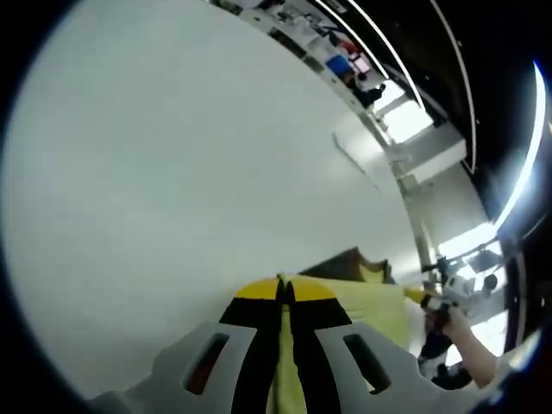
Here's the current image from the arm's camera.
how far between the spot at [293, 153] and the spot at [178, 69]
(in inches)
7.2 inches
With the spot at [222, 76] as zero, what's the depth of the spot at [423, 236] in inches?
63.2 inches
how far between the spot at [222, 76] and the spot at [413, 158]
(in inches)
182.4 inches
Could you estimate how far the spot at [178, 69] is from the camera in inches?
5.7 inches
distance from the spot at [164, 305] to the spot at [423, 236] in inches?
100.3 inches
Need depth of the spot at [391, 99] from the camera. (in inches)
221.7 inches
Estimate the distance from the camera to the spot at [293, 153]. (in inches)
8.9 inches
